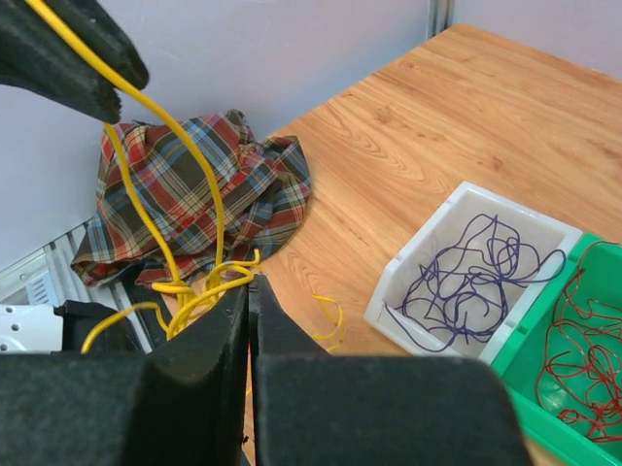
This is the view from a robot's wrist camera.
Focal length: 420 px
- the point at [282, 51] farther than the point at [187, 124] by (mm): 143
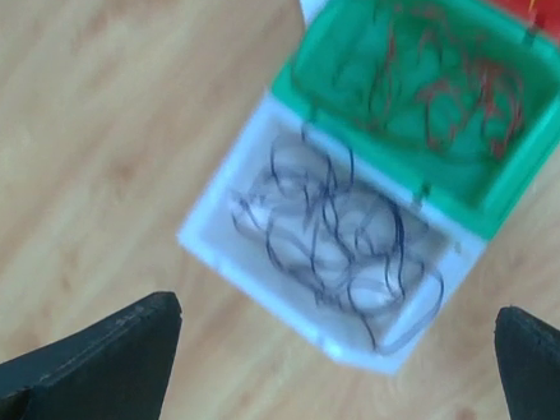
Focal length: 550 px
- the point at [221, 245] farther than the point at [528, 46] by (mm): 57
